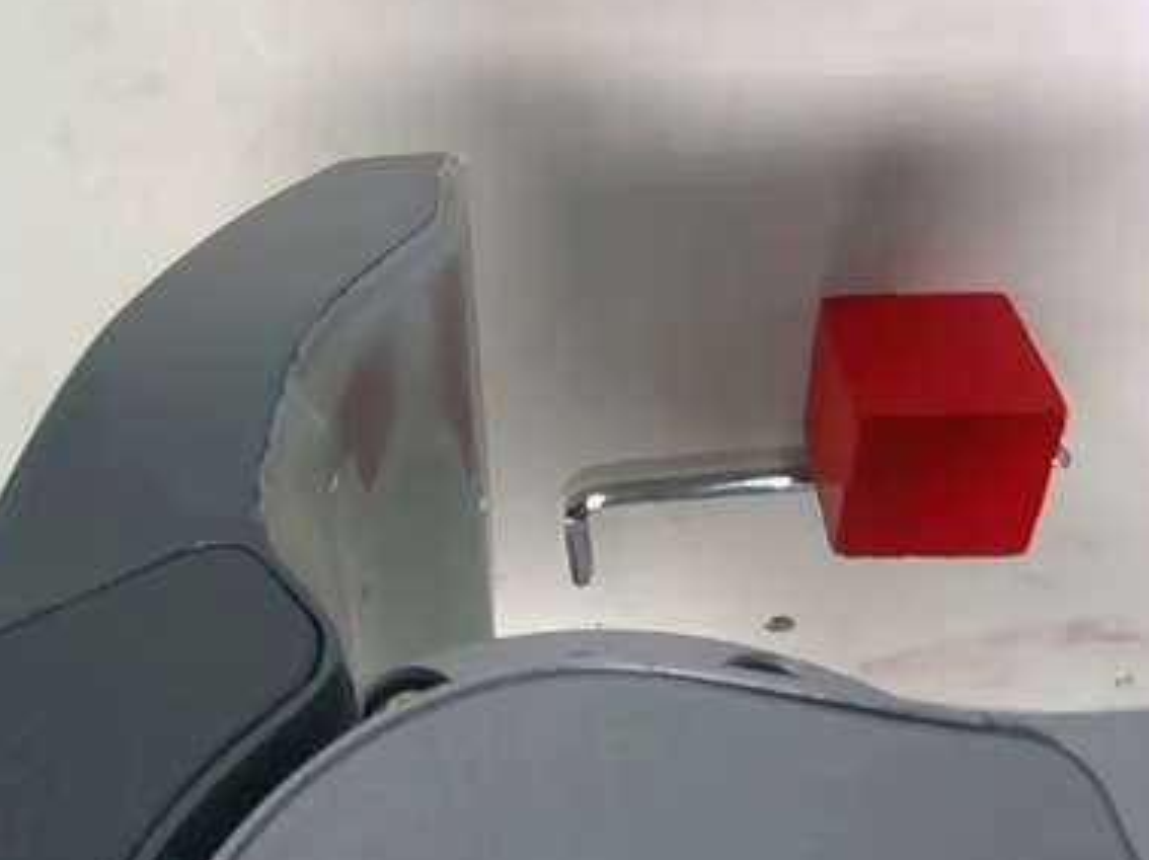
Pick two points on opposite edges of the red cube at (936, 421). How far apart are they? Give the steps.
Real size: about 5.3 cm
Edge pixels: (936, 296), (936, 554)
Size in the image = 554 - 296 = 258 px
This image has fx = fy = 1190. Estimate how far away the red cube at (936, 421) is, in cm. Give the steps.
Depth = focal length * real size / size in the image = 1190 * 5.3 / 258 = 24.4 cm
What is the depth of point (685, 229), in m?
0.25
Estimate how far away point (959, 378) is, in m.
0.23
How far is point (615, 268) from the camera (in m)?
0.26
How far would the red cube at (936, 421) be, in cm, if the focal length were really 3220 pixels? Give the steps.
Depth = focal length * real size / size in the image = 3220 * 5.3 / 258 = 66.1 cm
